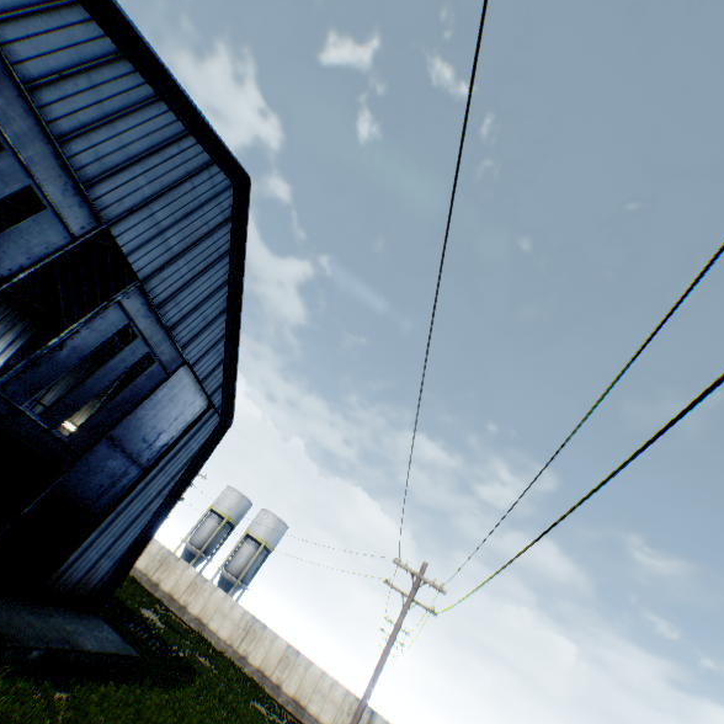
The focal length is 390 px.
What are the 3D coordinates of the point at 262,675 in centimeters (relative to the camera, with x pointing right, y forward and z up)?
(-842, 3241, -2639)

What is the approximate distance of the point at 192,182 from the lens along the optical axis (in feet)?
49.3

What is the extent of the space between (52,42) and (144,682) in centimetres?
2262

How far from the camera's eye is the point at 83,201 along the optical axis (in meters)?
11.8

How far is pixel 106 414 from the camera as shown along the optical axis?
15.3 meters

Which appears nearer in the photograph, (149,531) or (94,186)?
(94,186)

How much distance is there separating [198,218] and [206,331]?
520 centimetres

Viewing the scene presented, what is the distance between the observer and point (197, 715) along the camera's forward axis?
17.2 m

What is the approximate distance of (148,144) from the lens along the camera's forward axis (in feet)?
42.8

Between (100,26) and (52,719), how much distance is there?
1888 cm

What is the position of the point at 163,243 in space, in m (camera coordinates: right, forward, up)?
(-7.56, 14.88, 4.48)

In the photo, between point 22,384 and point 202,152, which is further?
point 202,152

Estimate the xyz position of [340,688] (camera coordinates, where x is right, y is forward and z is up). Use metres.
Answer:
(-1.86, 31.83, -26.96)

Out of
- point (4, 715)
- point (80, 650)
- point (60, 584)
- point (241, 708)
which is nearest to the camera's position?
point (4, 715)

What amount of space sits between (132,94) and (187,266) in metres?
5.96

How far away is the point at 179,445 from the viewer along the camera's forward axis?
65.5ft

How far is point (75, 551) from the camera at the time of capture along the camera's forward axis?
53.9 ft

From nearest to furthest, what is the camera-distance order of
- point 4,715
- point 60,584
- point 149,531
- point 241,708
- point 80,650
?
point 4,715
point 80,650
point 60,584
point 149,531
point 241,708

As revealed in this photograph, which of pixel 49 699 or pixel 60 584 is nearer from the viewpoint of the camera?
pixel 49 699

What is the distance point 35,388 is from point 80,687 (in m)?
10.3

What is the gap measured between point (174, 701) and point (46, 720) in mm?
9755

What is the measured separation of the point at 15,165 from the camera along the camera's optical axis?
10.1m

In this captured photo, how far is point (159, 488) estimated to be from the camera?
19.9 meters
